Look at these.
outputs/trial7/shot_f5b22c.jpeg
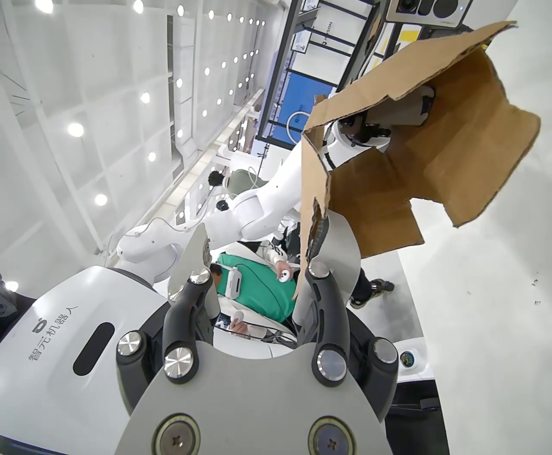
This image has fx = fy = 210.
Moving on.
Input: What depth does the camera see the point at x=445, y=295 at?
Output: 28.0 cm
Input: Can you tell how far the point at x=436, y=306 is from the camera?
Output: 29.0 cm
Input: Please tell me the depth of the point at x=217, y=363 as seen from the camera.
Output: 6.1 cm
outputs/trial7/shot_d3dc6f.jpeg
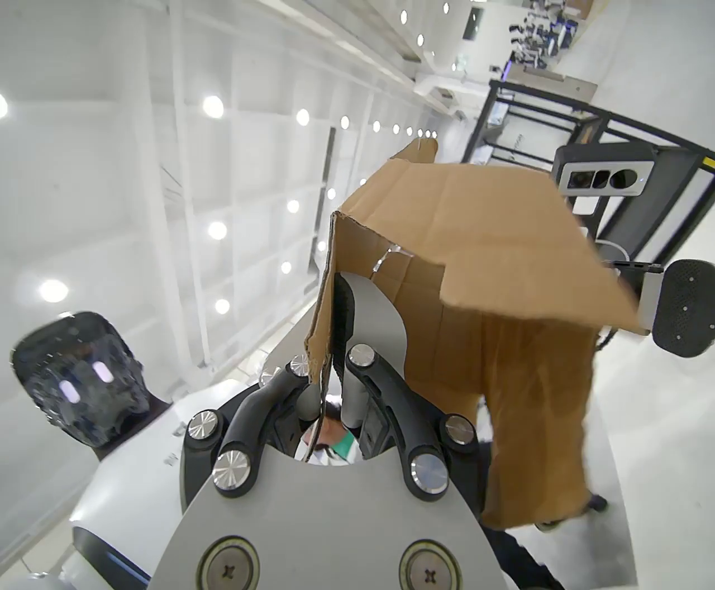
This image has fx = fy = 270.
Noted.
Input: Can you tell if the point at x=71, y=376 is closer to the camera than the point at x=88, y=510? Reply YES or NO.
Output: NO
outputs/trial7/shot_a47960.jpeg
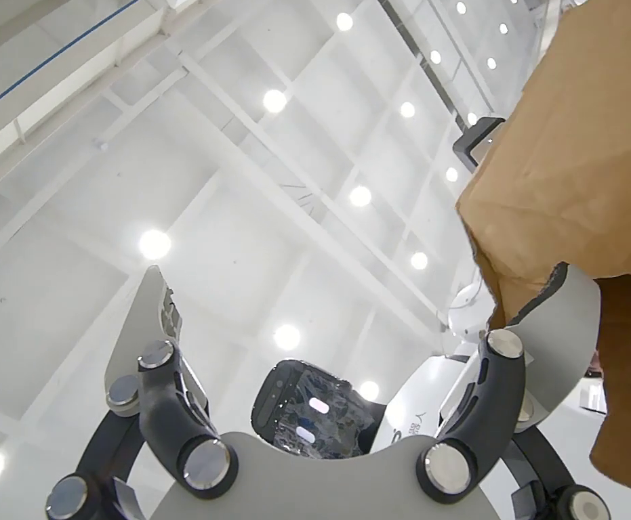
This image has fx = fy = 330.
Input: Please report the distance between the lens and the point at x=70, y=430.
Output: 397.4 cm
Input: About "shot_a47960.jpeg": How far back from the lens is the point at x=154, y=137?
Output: 417.8 cm
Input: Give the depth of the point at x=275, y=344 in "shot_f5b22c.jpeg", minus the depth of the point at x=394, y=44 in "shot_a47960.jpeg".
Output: -500.1 cm
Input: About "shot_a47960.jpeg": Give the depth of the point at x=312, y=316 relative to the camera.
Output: 474.9 cm
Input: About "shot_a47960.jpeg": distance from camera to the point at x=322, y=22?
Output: 488.1 cm
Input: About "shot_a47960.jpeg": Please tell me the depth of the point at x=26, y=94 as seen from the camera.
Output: 334.4 cm
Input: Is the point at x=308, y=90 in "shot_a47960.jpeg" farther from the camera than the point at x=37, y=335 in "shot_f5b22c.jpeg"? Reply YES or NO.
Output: YES
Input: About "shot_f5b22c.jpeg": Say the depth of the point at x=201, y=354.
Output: 6.3 cm
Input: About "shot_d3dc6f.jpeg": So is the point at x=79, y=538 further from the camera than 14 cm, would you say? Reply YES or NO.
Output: YES
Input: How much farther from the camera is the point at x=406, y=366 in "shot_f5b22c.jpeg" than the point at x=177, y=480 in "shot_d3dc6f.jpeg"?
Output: 30.4 cm
